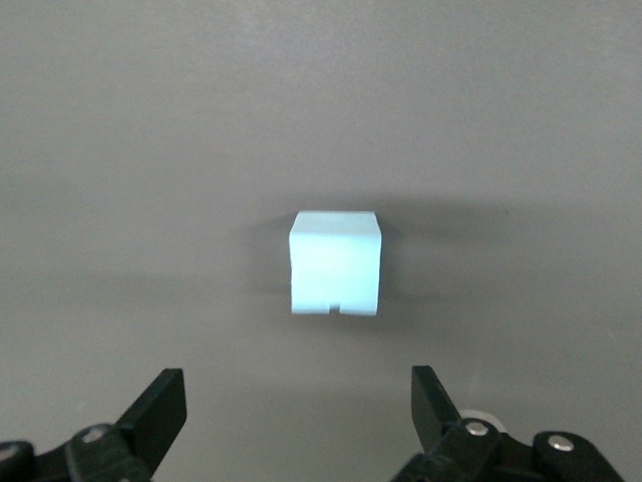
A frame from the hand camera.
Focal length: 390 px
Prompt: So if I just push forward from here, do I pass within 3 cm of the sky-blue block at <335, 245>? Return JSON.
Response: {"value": false}

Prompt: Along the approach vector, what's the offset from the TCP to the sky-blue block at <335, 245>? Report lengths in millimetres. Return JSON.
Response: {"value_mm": 94}

